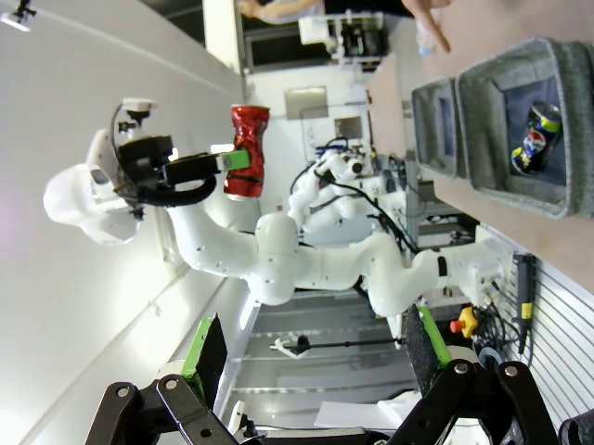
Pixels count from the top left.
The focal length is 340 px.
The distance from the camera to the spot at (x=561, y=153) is 0.37 metres.
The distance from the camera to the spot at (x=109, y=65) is 2.06 metres.
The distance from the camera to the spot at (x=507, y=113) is 0.50 metres.
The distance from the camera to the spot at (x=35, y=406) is 1.16 metres.
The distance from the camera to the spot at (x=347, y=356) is 3.96 metres.
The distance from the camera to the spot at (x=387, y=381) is 3.48 metres.
